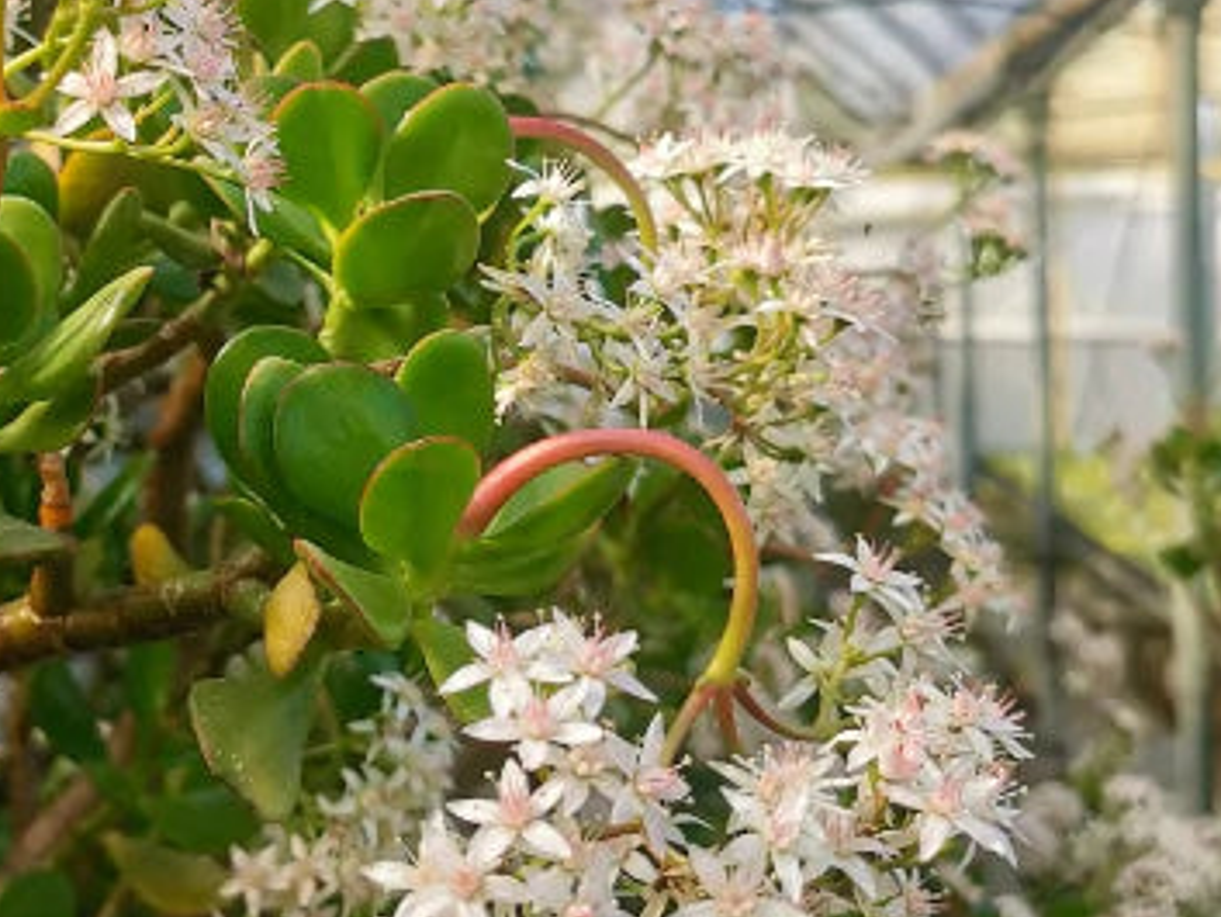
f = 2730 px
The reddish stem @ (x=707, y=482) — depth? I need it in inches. 13.4 in, roughly.
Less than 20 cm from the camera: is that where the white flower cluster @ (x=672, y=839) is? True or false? false
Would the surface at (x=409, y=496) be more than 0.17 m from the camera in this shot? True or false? true
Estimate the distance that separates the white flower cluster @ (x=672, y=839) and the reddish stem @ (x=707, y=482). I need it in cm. About 4.9 cm apart.
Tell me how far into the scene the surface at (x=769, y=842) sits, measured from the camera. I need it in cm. Close to 33.4 cm.
